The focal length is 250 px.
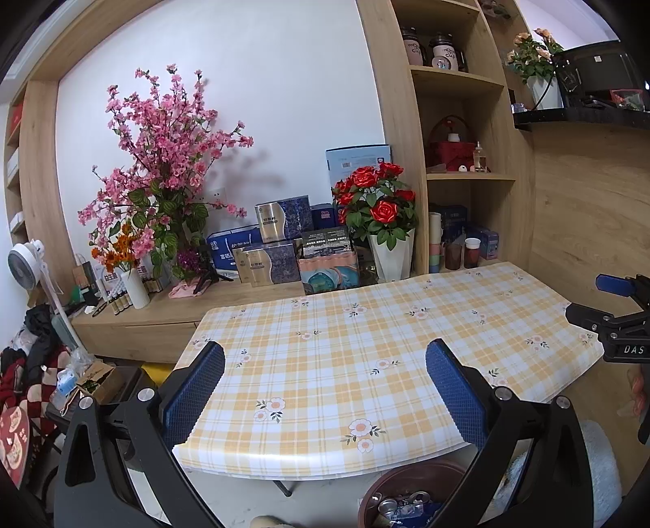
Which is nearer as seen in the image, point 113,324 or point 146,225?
point 146,225

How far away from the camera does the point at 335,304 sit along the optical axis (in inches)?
30.09

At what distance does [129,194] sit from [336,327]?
3.027 ft

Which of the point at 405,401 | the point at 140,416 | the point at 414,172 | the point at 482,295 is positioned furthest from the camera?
the point at 414,172

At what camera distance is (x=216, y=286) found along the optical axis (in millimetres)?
1093

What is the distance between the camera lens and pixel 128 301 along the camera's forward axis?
1.009 m

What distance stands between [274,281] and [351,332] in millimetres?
489

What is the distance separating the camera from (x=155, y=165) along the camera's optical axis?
765mm

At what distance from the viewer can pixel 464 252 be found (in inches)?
35.35

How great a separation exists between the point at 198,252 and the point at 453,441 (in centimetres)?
115.6

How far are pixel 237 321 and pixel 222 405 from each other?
339 millimetres

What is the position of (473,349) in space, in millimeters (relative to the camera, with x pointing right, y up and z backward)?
(342, -182, -477)

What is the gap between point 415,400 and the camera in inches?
15.62

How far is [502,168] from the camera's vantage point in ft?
2.470

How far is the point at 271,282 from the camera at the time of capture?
3.352ft

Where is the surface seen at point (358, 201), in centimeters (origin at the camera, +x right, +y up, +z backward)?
(10.9, 21.4, -75.9)

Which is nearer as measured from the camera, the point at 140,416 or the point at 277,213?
the point at 140,416
